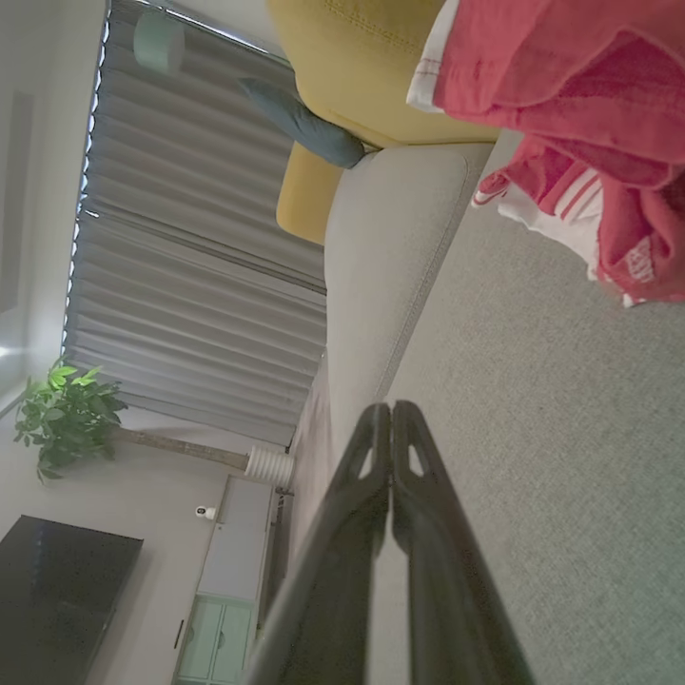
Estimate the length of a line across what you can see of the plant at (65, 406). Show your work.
Physical size ~ 68.5 cm
Endpoints: (51, 368), (84, 459)
Size in the image = sqrt((84 - 51)**2 + (459 - 368)**2) = 97 px
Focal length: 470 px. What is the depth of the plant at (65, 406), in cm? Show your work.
Distance = focal length * physical size / size in the image = 470 * 68.5 / 97 = 331.9 cm
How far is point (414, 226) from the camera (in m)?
0.667
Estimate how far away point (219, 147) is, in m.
3.380
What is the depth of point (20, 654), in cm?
205.4
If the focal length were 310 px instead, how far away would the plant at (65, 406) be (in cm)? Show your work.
Distance = focal length * physical size / size in the image = 310 * 68.5 / 97 = 218.9 cm
